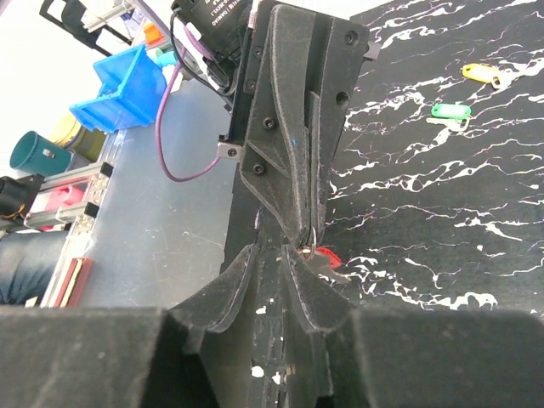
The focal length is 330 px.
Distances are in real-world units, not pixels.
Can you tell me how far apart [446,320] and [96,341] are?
0.03 metres

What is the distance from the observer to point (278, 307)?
0.45m

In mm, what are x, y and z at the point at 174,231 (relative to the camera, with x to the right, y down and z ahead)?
(-179, 44, 609)

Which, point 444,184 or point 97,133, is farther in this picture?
point 97,133

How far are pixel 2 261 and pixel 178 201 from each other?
0.55 meters

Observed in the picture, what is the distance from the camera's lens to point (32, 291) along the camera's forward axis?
0.81 metres

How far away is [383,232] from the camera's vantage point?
1.387 ft

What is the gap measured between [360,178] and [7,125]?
2343 millimetres

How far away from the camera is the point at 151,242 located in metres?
0.63

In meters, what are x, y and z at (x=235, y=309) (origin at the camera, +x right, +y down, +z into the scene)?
(-0.008, 0.023, 0.076)

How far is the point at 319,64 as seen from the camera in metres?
0.18

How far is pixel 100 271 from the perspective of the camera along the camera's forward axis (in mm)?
663

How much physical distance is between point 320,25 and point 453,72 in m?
0.39

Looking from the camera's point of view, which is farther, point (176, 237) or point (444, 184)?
point (176, 237)

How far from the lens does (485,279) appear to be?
348mm

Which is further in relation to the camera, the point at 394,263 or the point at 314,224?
the point at 394,263

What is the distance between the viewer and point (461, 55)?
0.48m

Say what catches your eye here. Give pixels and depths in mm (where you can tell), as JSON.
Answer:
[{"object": "yellow key", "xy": [482, 72], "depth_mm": 450}, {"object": "red key", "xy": [332, 259]}, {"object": "small metal ring", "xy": [314, 240]}, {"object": "green key", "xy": [448, 110], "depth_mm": 449}]
